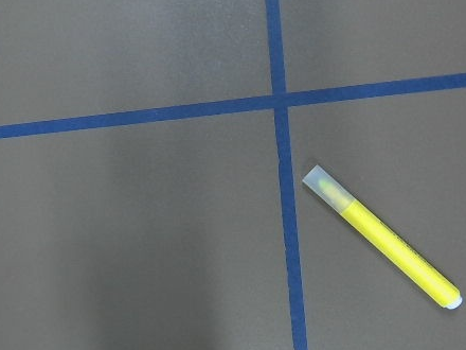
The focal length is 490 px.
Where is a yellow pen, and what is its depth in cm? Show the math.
Pixel: (420, 272)
Opposite edges: (309, 173), (458, 305)
Size in pixels = √((458 - 309)² + (305 - 173)²) = 199 px
Physical size ≈ 13.3 cm
Depth = focal length · physical size / size in pixels = 490 · 13.3 / 199 = 32.7 cm
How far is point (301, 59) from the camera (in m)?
0.358
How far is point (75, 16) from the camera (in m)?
0.383
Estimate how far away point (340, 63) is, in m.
0.354
